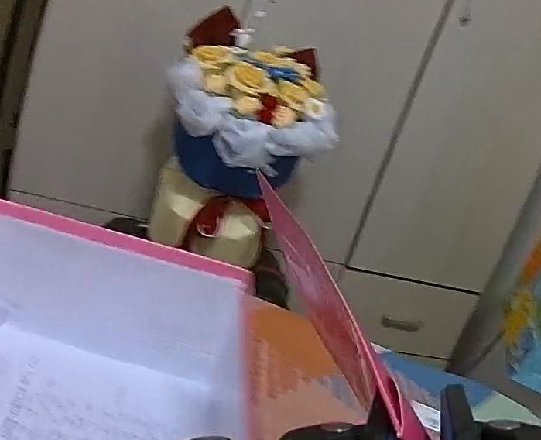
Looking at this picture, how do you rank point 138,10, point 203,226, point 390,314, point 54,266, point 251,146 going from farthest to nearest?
point 390,314, point 138,10, point 203,226, point 251,146, point 54,266

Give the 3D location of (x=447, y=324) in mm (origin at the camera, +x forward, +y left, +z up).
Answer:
(1285, -409, -244)

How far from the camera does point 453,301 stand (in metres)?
1.264

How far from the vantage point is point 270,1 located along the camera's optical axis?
0.972 m

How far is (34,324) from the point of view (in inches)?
16.91

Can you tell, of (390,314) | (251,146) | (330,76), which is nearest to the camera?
(251,146)

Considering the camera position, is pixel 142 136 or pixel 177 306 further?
pixel 142 136

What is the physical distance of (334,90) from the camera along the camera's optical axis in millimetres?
1046

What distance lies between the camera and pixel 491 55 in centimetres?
104.6

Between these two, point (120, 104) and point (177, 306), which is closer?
point (177, 306)

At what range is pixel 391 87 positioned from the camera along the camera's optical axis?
3.463 ft

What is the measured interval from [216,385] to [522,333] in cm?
66.1

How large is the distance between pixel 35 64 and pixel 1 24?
0.243 meters

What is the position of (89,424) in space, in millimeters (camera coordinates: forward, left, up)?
(371, 132, -136)

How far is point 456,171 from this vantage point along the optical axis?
3.718 feet

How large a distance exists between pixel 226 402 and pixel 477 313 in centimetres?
110.1

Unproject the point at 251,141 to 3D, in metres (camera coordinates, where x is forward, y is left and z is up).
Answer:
(0.771, 0.028, 0.104)

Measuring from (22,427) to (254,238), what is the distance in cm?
59.6

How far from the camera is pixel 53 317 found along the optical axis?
42.8cm

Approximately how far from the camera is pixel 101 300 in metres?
0.422

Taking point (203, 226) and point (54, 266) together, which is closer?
point (54, 266)

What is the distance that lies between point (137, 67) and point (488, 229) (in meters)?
0.799

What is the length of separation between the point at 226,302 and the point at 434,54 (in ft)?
2.603
